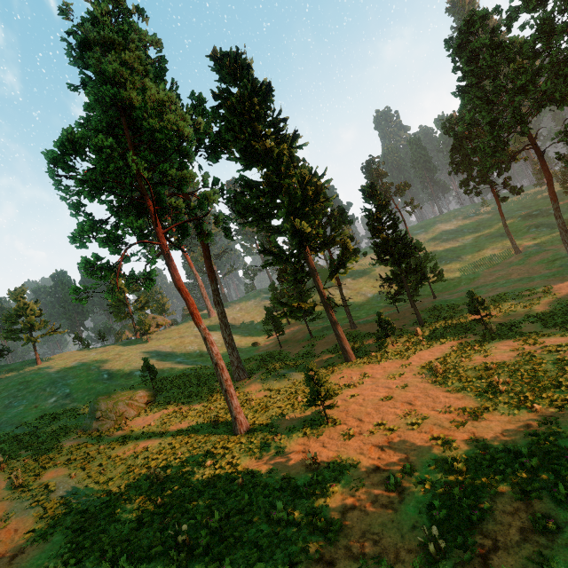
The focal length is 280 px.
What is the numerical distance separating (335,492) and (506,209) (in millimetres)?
80819

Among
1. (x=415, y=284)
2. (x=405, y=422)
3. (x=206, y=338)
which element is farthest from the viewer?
(x=415, y=284)

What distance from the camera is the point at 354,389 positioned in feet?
67.6

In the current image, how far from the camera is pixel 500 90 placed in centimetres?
2988

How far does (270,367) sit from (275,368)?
1.16 metres

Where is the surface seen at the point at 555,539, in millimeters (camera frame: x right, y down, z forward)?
(6821, 6419, 7145)

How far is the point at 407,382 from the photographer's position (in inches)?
745

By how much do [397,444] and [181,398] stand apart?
21.4 meters

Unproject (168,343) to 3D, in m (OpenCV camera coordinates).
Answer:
(-20.67, 10.53, 50.69)

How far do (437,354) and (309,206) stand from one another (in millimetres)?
15779

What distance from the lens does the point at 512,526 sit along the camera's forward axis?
306 inches

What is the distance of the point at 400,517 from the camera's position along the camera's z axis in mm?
9211

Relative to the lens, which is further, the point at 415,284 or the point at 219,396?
the point at 415,284

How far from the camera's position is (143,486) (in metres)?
14.0

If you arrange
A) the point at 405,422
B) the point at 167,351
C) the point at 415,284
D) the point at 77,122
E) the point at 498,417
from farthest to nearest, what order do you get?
the point at 167,351 > the point at 415,284 > the point at 77,122 > the point at 405,422 > the point at 498,417

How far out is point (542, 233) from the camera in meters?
47.4

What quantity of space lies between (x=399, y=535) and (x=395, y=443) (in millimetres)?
4641

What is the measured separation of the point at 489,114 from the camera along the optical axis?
30266 millimetres

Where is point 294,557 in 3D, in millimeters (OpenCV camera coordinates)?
(316, 8481, 8797)

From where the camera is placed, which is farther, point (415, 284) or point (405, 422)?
point (415, 284)

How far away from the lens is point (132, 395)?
26188mm

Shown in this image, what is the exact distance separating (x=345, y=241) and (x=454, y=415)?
18260mm

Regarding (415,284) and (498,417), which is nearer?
(498,417)
